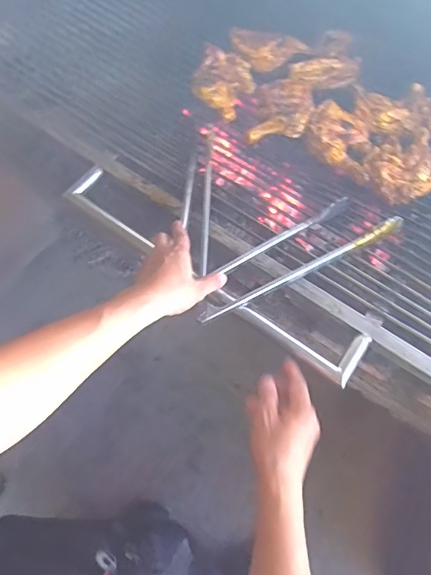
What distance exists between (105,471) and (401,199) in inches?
47.44

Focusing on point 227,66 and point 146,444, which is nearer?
point 227,66

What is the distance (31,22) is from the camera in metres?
0.990

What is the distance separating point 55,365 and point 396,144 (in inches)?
25.86

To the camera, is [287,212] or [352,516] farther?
[352,516]

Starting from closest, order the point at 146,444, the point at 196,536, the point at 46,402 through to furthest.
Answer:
the point at 46,402
the point at 196,536
the point at 146,444

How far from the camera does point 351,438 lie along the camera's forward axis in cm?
140.9

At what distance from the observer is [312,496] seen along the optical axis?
4.608ft

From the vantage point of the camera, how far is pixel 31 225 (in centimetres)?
161.0

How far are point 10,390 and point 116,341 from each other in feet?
0.403

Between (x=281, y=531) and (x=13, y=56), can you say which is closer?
(x=281, y=531)

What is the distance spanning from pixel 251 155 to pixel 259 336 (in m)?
0.796

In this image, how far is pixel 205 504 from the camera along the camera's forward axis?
135.9 centimetres

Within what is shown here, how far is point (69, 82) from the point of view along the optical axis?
103.8cm

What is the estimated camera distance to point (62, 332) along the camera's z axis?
1.453 ft

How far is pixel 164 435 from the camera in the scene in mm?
1468

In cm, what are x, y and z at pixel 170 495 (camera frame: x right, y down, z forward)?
(-14.3, 65.8, 138.5)

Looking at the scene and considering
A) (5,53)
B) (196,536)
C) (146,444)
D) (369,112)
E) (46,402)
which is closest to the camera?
(46,402)

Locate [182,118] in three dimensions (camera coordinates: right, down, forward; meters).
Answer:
(-0.071, -0.365, 0.949)

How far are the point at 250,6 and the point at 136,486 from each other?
137.7cm

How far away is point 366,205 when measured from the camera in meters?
0.807

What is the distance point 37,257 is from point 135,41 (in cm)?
95.4

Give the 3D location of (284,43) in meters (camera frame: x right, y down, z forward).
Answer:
(0.133, -0.472, 0.847)
